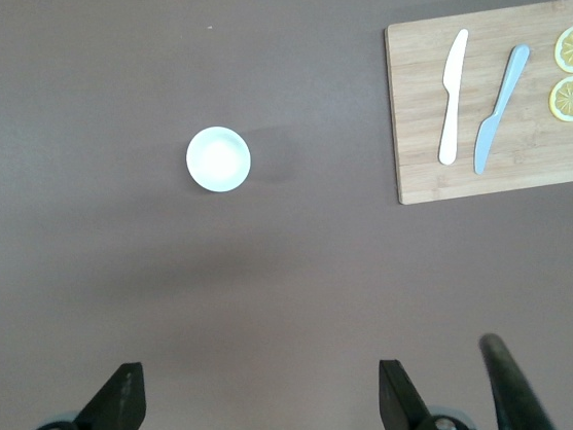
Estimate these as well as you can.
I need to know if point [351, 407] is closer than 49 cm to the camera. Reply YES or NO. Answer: NO
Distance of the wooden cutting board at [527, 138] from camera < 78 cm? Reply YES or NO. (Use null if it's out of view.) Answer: YES
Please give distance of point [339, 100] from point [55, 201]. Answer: approximately 42.2 cm
